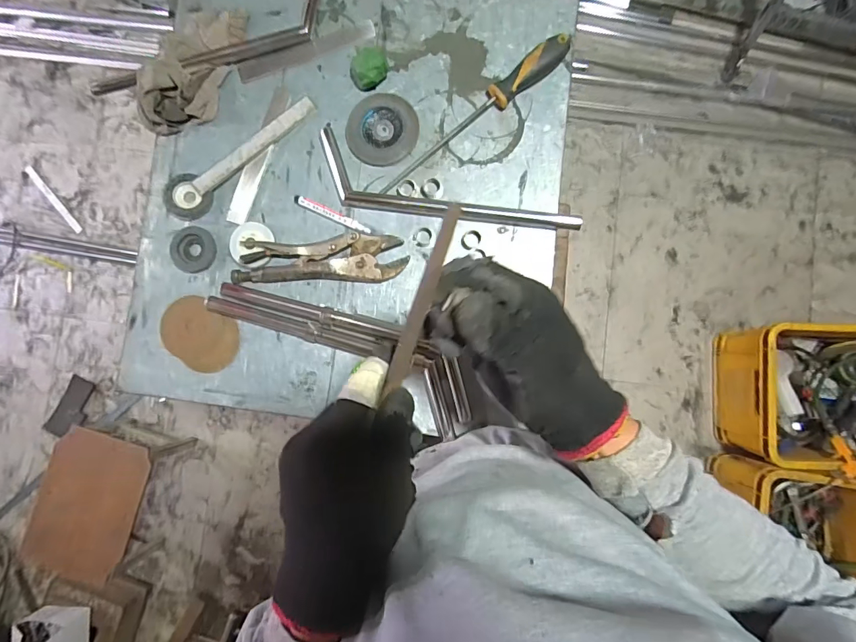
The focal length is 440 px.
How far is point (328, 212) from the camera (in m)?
0.56
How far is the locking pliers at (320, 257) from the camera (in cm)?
56.4
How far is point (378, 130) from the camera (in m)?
0.57
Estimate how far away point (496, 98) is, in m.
0.55
